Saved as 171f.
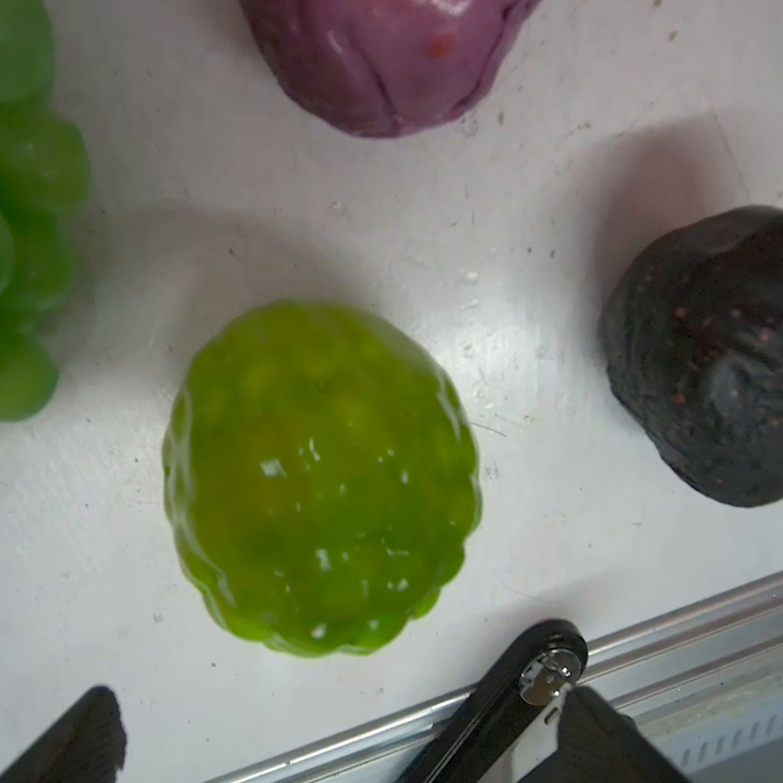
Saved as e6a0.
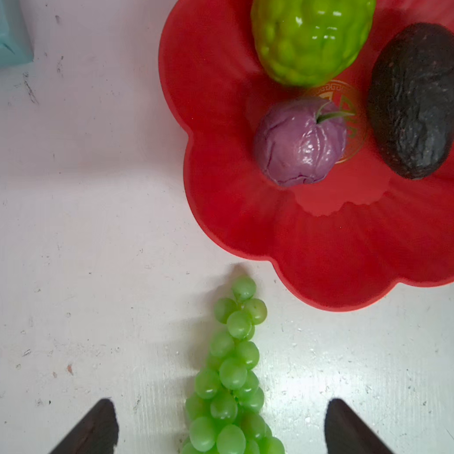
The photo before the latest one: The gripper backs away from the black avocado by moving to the left.
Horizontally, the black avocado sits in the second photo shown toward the right.
